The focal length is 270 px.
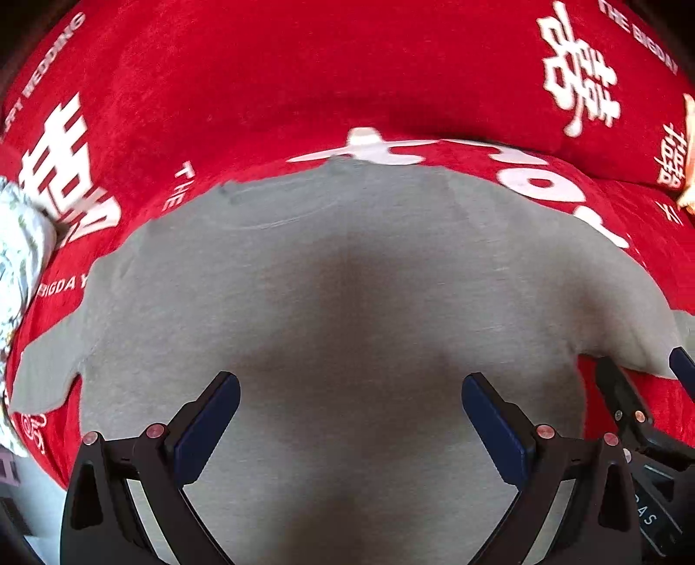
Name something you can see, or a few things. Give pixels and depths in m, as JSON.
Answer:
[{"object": "grey shirt", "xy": [348, 304], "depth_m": 0.170}, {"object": "red cover", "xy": [304, 78], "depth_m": 0.204}]

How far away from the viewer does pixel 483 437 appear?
0.082 meters

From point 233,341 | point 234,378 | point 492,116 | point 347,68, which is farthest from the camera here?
point 492,116

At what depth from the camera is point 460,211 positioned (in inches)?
7.86

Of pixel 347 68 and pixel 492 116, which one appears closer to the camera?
pixel 347 68

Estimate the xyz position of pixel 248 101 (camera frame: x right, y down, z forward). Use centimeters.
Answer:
(-11.2, -21.5, 22.1)

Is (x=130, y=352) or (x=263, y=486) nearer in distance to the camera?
(x=263, y=486)

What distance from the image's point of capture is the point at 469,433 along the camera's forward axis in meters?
0.124

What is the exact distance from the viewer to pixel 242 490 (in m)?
0.119

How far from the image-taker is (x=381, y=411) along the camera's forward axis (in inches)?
5.39

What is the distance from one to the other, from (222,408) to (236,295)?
10.9 centimetres

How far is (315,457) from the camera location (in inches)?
5.02

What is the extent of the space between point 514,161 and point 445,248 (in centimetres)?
20.9

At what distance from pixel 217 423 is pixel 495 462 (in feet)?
0.335

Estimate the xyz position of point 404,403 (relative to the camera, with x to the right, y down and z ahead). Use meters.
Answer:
(0.030, 0.058, 0.138)

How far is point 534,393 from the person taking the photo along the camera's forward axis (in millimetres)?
126

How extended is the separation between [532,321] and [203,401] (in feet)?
0.613

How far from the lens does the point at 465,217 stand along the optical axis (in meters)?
0.195
